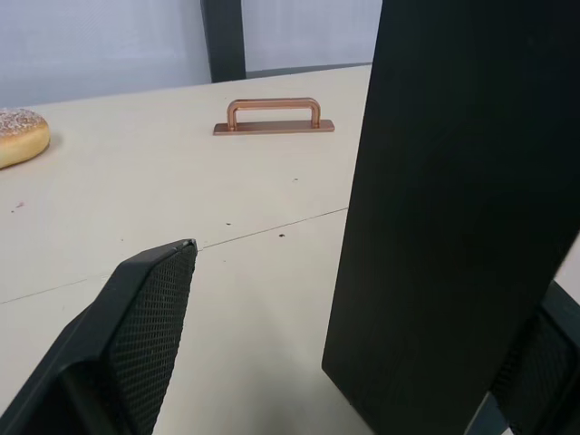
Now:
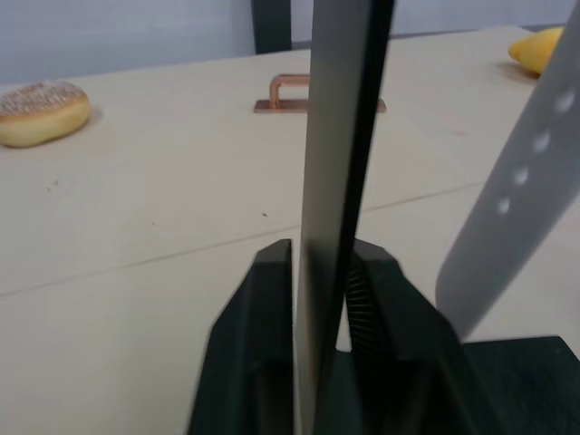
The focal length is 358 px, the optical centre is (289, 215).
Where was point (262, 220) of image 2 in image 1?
[225, 229]
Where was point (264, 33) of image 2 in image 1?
[219, 64]
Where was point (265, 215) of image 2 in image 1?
[229, 224]
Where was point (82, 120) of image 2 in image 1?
[43, 145]
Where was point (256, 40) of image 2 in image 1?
[212, 70]
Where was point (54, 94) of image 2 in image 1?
[14, 121]
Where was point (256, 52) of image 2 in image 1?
[213, 80]
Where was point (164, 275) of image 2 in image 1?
hidden
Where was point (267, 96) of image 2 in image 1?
[225, 120]
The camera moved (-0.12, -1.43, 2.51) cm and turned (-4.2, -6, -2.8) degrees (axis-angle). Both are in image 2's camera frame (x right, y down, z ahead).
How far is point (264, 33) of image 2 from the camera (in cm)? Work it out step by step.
In image 1: (219, 64)
Lens distortion: small
Without the rotation = (219, 64) rotated by (4.2, 6, 2.8) degrees = (264, 32)
Parallax in y = 32 − 33 = -1 px, too small to triangulate
Depth ≈ 66.4 cm
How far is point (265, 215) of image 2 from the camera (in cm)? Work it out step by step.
In image 1: (229, 224)
Lens distortion: small
Without the rotation = (229, 224) rotated by (4.2, 6, 2.8) degrees = (267, 196)
Parallax in y = 196 − 215 = -19 px
Pixels from centre = 196 − 215 = -19 px
Depth = (focal length × move down − pixels from centre × move ahead) / parallax = (358 × (-1.43) − (-19) × 2.51) / (-19) = (-511.94 − (-47.69)) / (-19) = -464.25 / (-19) = 24.4 cm
